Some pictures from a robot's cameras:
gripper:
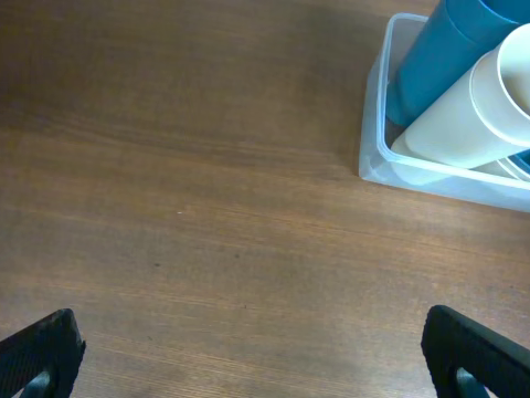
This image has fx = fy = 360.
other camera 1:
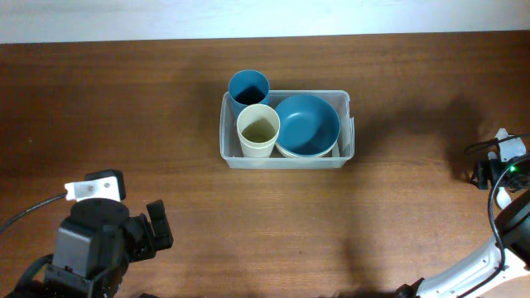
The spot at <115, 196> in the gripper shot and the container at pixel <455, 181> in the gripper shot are 15.3 inches apart.
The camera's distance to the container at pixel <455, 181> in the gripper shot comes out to 15.6 inches.
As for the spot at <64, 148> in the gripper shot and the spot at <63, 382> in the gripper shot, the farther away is the spot at <64, 148> in the gripper shot.
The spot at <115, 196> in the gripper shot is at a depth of 16.7 inches.
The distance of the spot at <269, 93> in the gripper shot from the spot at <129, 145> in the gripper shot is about 7.6 inches.
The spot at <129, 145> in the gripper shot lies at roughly 17.5 inches from the camera.
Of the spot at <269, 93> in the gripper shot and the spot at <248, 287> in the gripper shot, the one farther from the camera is the spot at <269, 93> in the gripper shot.
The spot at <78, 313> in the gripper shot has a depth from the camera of 15.1 inches.
